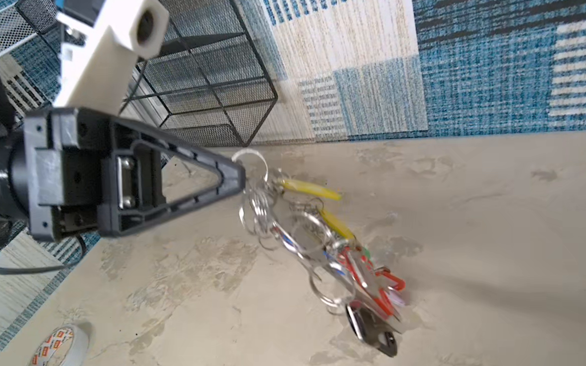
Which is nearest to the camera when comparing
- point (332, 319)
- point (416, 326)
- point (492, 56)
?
point (416, 326)

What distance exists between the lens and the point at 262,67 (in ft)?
1.875

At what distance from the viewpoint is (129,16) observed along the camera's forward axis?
19.7 centimetres

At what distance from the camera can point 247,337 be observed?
1.247ft

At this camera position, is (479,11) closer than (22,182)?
No

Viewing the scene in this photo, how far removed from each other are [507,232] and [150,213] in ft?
1.133

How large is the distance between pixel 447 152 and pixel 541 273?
0.643 feet

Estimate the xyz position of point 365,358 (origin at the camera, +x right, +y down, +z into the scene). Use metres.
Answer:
(0.069, 0.159, 0.317)

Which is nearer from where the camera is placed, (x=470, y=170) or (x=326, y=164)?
(x=470, y=170)

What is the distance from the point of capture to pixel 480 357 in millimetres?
285

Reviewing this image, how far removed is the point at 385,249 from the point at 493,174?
153 mm

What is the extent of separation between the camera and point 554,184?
38.2 centimetres

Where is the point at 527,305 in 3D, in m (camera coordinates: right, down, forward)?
(0.203, 0.102, 0.303)

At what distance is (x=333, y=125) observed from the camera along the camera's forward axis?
0.618 metres

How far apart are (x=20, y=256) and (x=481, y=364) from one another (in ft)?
2.560

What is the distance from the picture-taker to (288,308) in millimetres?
388

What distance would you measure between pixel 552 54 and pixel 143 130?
1.477 feet

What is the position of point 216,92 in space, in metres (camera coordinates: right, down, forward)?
(-0.156, -0.168, 0.690)

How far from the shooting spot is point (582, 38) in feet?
1.307

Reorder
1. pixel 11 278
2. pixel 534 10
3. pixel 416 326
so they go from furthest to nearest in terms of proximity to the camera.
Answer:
pixel 11 278, pixel 534 10, pixel 416 326

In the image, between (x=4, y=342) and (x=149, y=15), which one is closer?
(x=149, y=15)

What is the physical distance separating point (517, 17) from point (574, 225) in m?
0.221

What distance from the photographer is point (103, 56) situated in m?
0.197
